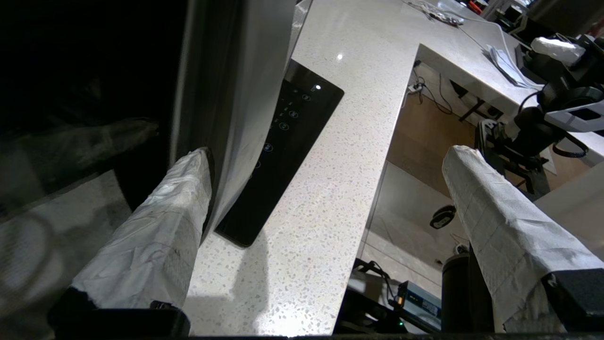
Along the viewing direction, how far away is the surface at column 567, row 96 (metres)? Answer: The surface at column 567, row 96 sits about 0.450m away.
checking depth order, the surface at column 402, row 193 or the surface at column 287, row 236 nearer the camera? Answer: The nearer one is the surface at column 287, row 236.
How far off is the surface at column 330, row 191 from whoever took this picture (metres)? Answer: 0.356m, roughly.
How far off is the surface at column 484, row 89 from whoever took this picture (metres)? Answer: It's about 0.648m away.
